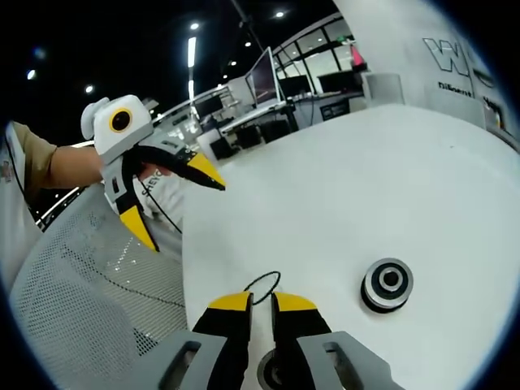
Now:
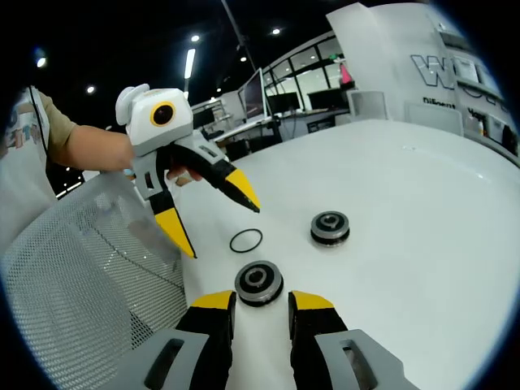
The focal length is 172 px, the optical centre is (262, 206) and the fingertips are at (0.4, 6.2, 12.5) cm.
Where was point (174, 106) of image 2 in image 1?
[129, 110]
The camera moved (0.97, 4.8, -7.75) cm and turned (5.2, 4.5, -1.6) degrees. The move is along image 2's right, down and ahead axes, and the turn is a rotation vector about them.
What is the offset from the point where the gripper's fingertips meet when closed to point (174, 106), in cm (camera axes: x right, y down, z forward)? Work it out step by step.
Match in image 1: (129, 110)
Lens distortion: too large to triangulate
Depth by eye ≈ 13.8 cm
Right of the camera ≈ -9.1 cm
Down from the camera ≈ -10.4 cm
Offset = (right, down, depth) - fingertips = (-9.1, -10.4, 13.8) - (0.4, 6.2, 12.5) = (-9.5, -16.6, 1.3) cm
Between the fingers? no
